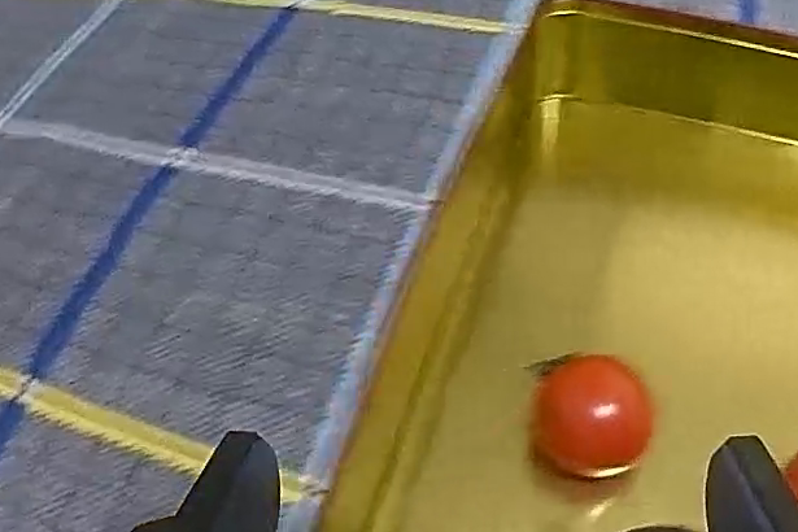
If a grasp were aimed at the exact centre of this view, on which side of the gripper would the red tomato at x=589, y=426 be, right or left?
right
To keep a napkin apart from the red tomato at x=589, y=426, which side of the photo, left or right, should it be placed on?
left
